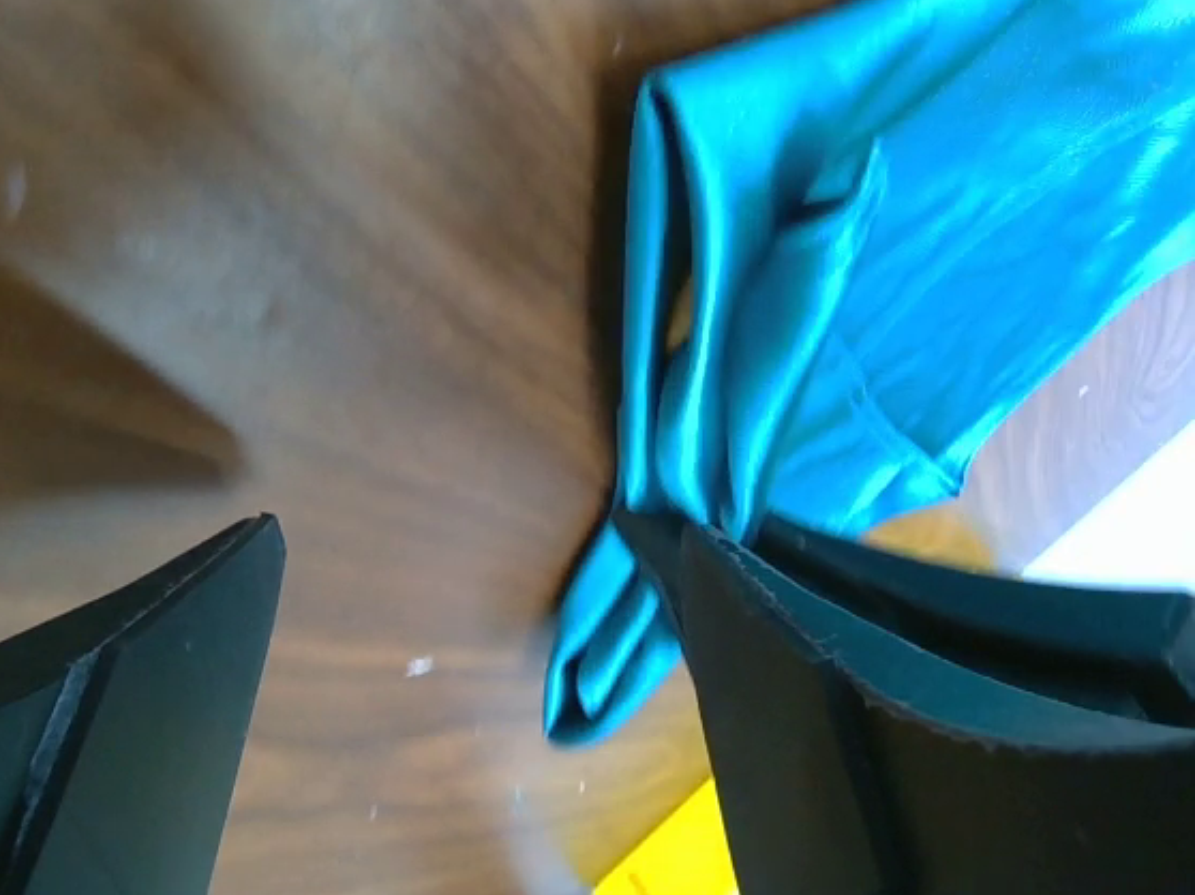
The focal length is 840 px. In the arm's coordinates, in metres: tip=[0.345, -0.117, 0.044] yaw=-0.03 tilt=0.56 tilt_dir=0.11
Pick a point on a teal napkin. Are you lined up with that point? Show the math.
Teal napkin: at (906, 189)
Spot straight below the gripper: (395, 424)
Error right in the picture ≈ 0.129 m
Error up in the picture ≈ 0.021 m
Picture right, in the arm's axes = (cos(yaw), sin(yaw)) = (cos(-0.03), sin(-0.03)) = (1.000, -0.030)
Picture up, in the arm's axes = (-sin(yaw), cos(yaw)) = (0.030, 1.000)
Move = error right * picture right + error up * picture up = 0.129 * (1.000, -0.030) + 0.021 * (0.030, 1.000) = (0.130, 0.017) m
Goal = tip + move = (0.345, -0.117) + (0.130, 0.017) = (0.475, -0.100) m
Length of the move = sqrt(0.130^2 + 0.017^2) = 0.131 m
Lined up (within 0.02 m)? 0.131 >= 0.02, so no
